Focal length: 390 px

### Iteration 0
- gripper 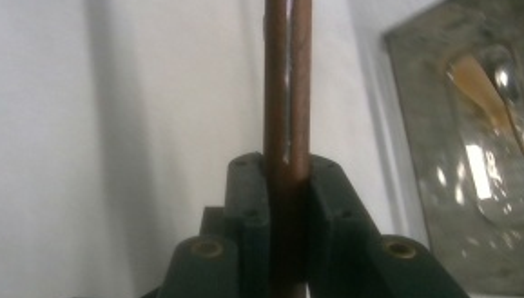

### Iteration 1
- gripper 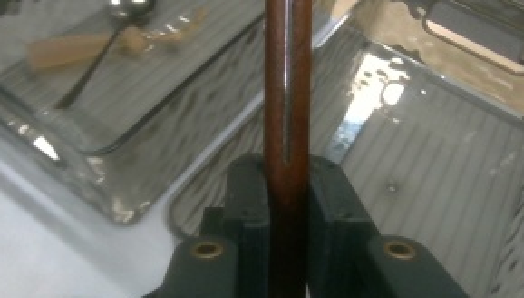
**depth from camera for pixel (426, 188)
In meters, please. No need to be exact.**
Approximately 0.26 m

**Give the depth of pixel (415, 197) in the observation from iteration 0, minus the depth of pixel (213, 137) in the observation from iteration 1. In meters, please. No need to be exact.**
-0.03 m

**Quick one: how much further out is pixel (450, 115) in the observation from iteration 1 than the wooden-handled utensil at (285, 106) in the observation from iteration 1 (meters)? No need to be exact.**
Approximately 0.21 m

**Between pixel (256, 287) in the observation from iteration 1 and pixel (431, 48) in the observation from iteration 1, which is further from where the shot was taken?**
Pixel (431, 48) in the observation from iteration 1

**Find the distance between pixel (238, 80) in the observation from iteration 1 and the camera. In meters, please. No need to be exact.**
Approximately 0.24 m

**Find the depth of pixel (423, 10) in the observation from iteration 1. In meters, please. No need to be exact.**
Approximately 0.30 m

